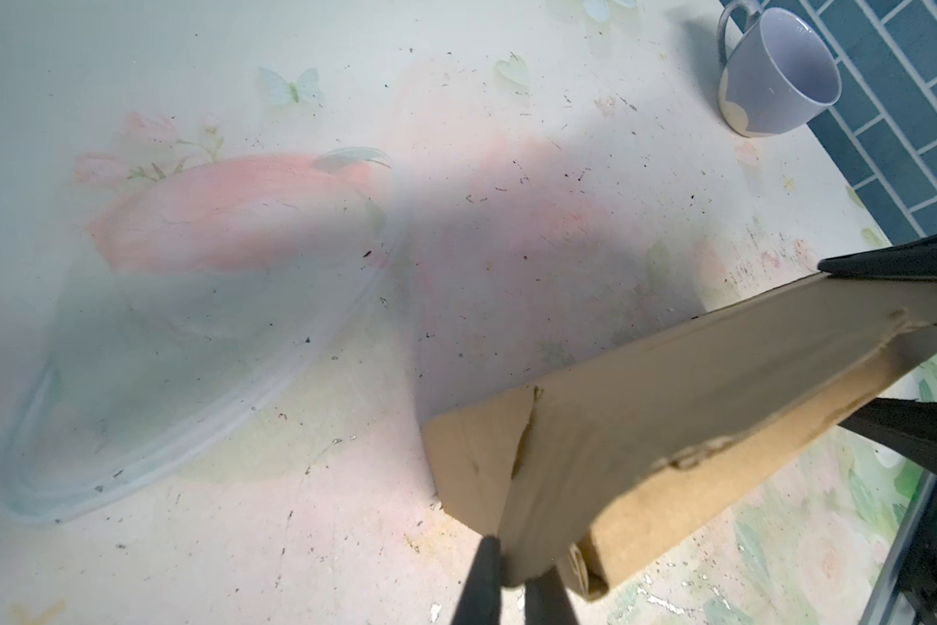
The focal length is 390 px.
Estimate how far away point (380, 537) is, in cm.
23.8
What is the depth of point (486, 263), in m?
0.313
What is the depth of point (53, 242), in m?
0.225
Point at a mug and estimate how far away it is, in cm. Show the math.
Pixel: (781, 82)
Endpoints: (722, 68), (835, 64)
Apparent span = sqrt((835 - 722)**2 + (68 - 64)**2) = 113 px
Real span ~ 12.4 cm
Depth = focal length * real span / apparent span = 390 * 12.4 / 113 = 42.8 cm
